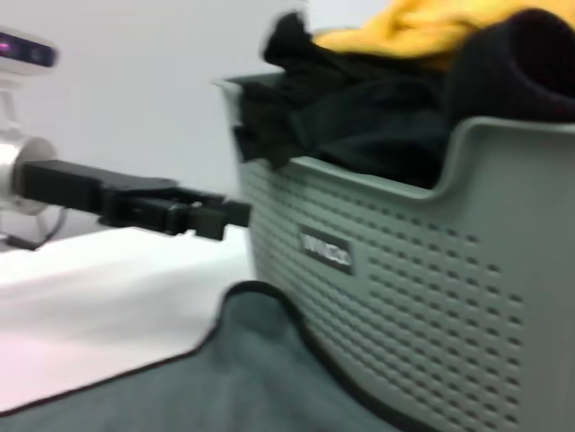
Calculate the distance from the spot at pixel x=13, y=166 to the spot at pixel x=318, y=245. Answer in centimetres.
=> About 22.2 centimetres apart.
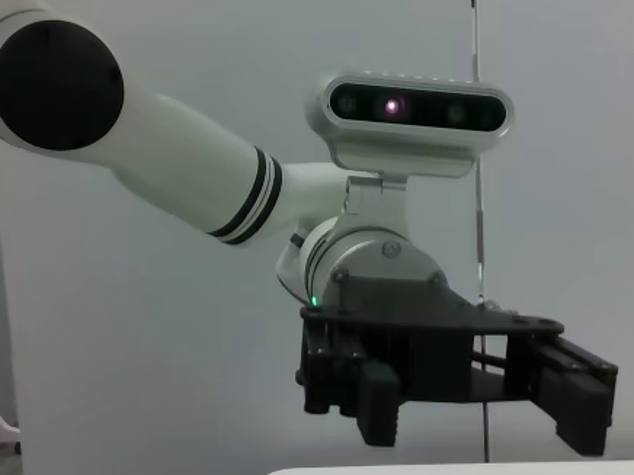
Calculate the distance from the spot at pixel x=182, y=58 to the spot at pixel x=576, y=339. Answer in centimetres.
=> About 39.8 centimetres apart.
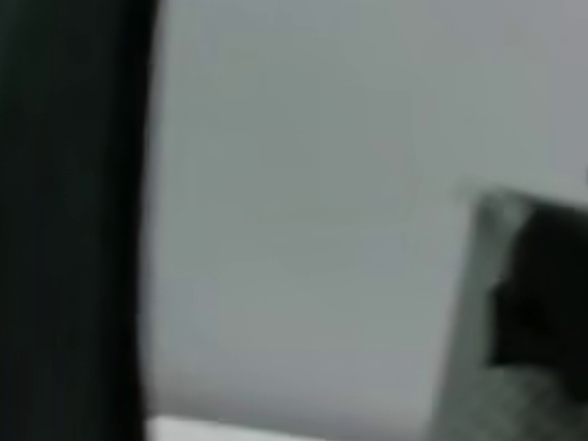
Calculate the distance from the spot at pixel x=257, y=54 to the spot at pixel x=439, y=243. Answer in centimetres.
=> About 16.4 centimetres apart.
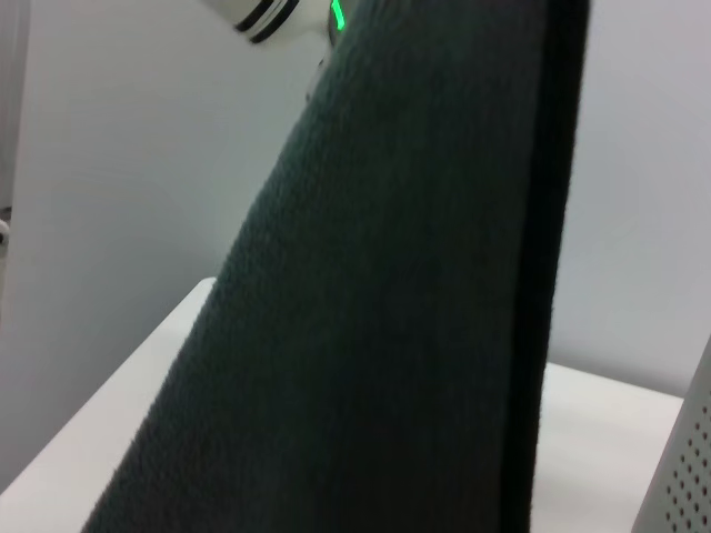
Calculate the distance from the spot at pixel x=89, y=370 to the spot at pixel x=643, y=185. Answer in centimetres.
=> About 60.4 centimetres apart.
